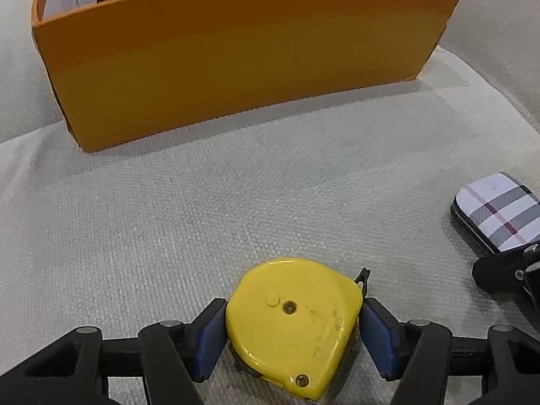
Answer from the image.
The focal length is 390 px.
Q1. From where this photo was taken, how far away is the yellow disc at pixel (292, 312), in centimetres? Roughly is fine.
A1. 13 cm

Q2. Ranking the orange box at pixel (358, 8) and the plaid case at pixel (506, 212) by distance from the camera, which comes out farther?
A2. The orange box

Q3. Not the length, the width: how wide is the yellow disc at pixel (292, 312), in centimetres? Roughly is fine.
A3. 4 cm

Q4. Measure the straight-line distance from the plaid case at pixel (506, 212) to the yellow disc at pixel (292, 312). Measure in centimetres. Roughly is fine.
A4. 13 cm

